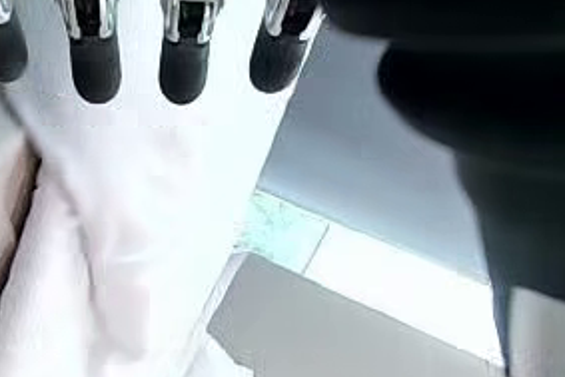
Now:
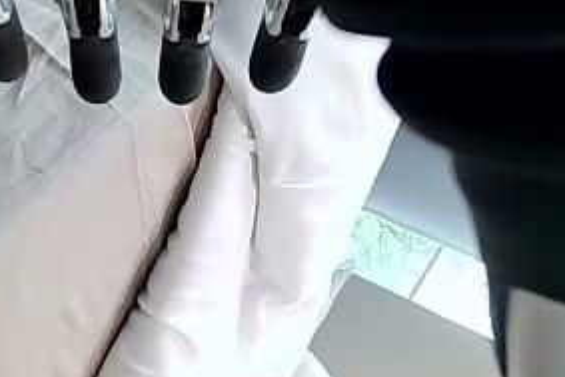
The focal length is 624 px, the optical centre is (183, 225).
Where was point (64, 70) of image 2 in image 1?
out of view
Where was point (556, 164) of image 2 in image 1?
on the gripper
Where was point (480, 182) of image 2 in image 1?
on the gripper
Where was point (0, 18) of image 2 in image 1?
on the gripper
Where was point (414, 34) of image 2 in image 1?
on the gripper
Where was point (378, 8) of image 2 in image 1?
on the gripper
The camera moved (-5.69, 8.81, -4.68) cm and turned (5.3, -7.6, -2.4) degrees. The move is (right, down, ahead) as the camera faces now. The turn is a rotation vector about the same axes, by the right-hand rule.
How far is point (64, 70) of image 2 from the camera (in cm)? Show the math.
In image 1: out of view, so can't triangulate
Estimated depth ≈ 38.7 cm
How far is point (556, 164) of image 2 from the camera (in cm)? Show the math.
In image 1: it moves with the camera, so can't triangulate
Estimated depth ≈ 6.2 cm
